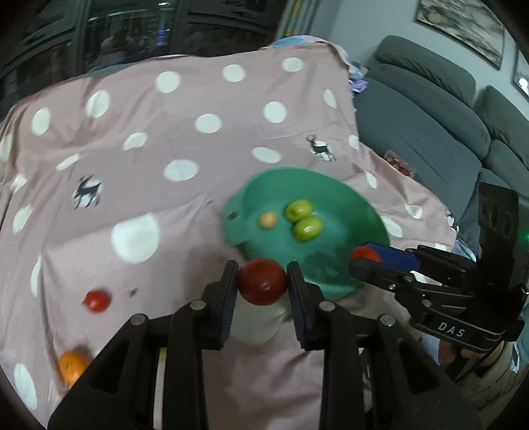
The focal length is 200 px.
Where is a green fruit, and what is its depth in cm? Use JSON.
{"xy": [300, 208], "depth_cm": 31.1}
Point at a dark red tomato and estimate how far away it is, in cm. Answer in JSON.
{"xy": [261, 279], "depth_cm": 10.4}
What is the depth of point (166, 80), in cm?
40.9
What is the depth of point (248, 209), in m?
0.28
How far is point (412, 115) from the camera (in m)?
0.58
